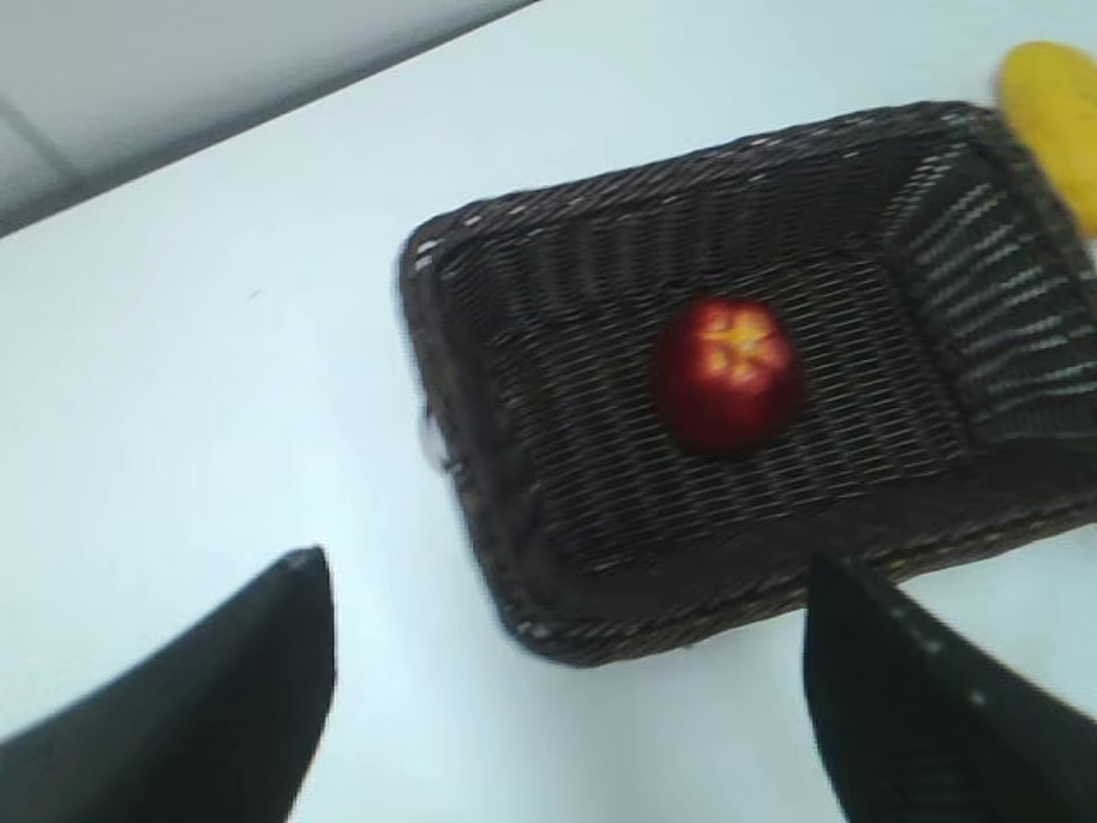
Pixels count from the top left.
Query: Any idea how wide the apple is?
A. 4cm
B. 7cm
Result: B.
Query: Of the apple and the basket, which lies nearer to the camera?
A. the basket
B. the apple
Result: A.
